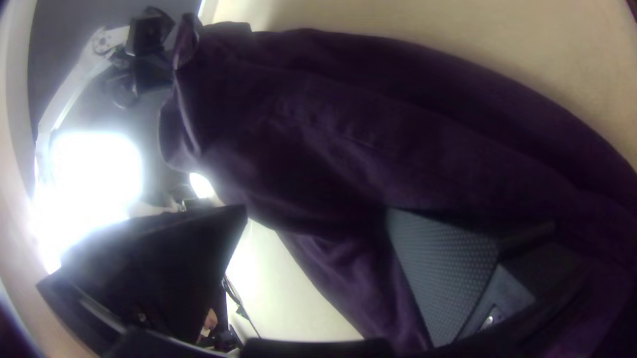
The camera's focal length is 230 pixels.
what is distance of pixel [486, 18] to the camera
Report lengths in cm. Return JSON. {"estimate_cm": 5.2}
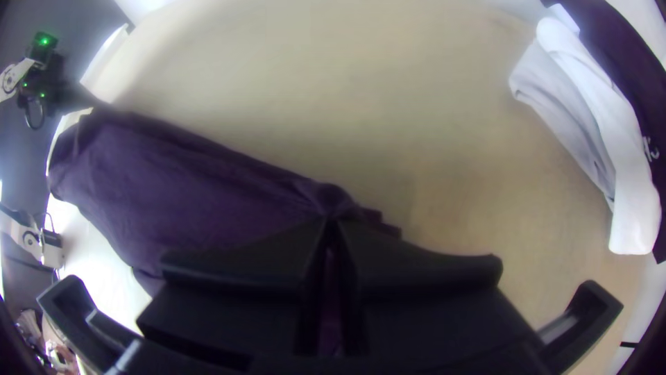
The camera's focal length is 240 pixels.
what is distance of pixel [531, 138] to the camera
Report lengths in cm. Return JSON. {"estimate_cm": 15.7}
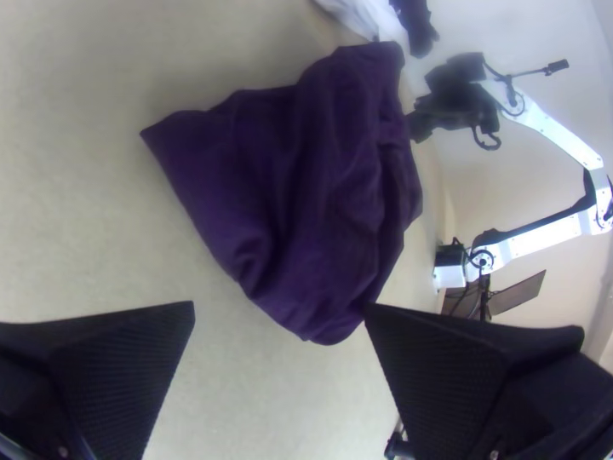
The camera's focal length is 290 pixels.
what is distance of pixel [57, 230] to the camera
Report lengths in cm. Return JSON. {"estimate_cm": 9.9}
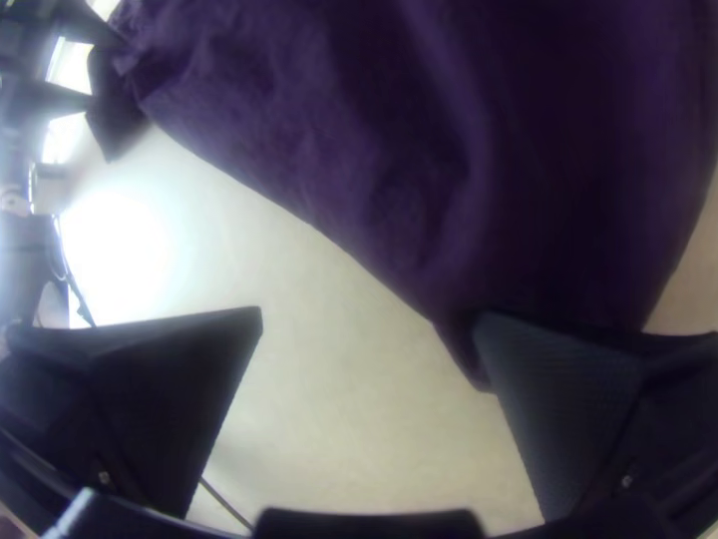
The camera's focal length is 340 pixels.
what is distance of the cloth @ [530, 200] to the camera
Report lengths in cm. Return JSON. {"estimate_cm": 10.3}
